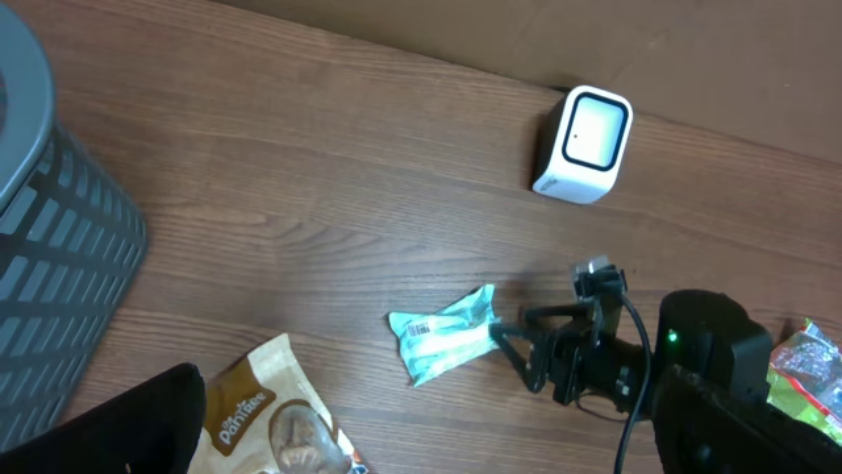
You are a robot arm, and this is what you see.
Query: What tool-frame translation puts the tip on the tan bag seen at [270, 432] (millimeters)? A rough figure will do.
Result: left by 147 millimeters, down by 270 millimeters, forward by 210 millimeters
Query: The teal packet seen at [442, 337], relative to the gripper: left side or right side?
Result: right
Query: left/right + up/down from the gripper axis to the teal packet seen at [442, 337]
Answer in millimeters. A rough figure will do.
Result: right by 20 millimeters, down by 243 millimeters
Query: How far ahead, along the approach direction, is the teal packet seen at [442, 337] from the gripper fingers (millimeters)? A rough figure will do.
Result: 318 millimeters
